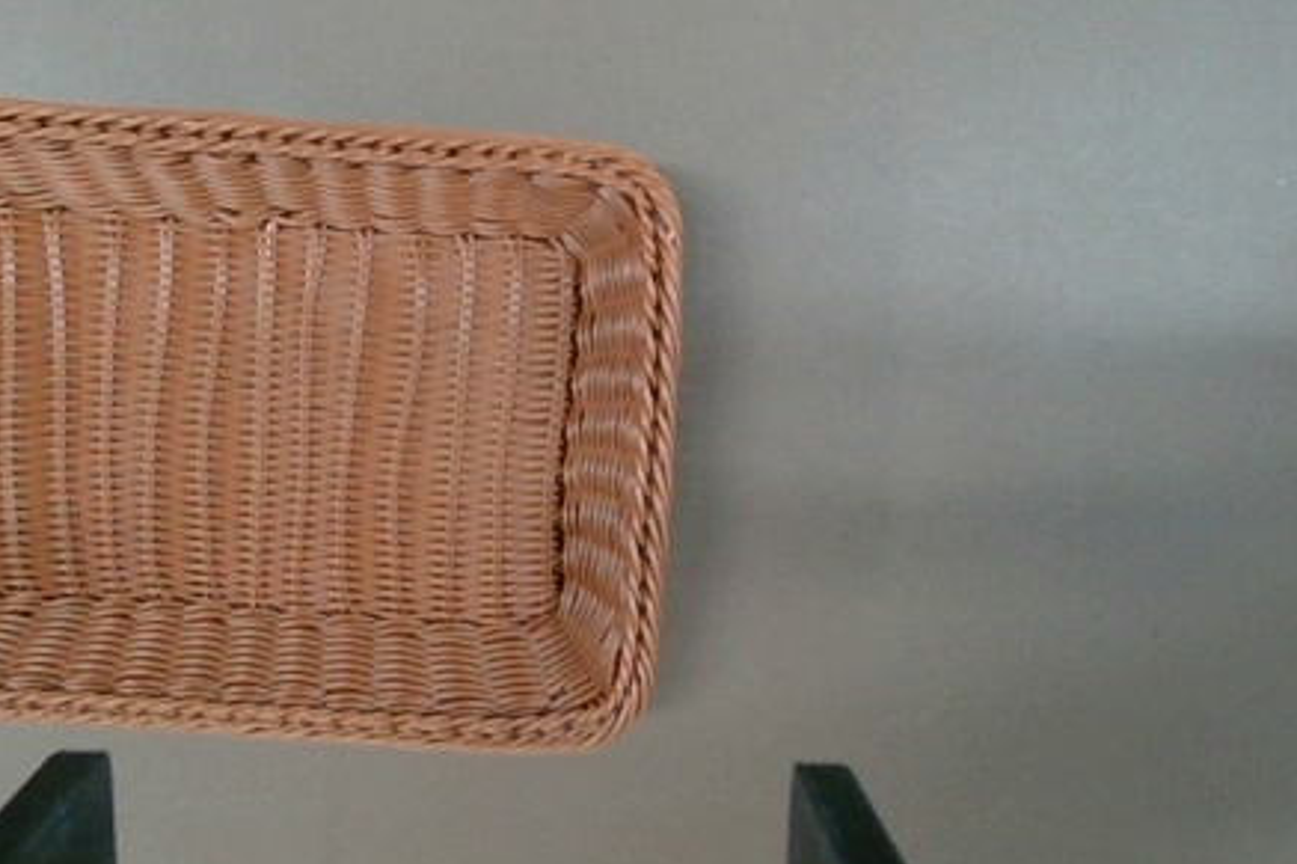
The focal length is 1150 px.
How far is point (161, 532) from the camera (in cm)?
51.6
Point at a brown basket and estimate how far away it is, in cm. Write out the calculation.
Position in the image: (235, 423)
Endpoints: (209, 725), (246, 120)
Span in pixels = √((246 − 209)² + (725 − 120)²) = 606 px
True span ≈ 24.4 cm
Depth = focal length × true span / span in pixels = 1150 × 24.4 / 606 = 46.3 cm
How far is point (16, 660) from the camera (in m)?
0.49
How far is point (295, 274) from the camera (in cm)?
50.5
